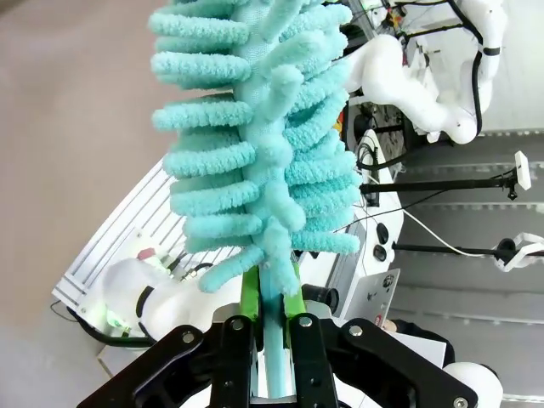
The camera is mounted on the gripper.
Depth estimate for the spot at (119, 284), please.
=> Around 552 mm
quick q: the spot at (118, 292) under 270 mm from the cam?
=> No
So which is further, the spot at (293, 342) or the spot at (76, 83)?
=> The spot at (76, 83)
Compute the norm of the vector from the spot at (76, 83) to the spot at (268, 65).
=> Around 482 mm
Give me the range from the camera to the spot at (268, 65).
=> Around 91 mm
how far away is the spot at (291, 337) from the spot at (119, 284)
=> Around 562 mm
Of the spot at (291, 337) and the spot at (141, 246), which one is farther from the camera?
=> The spot at (141, 246)
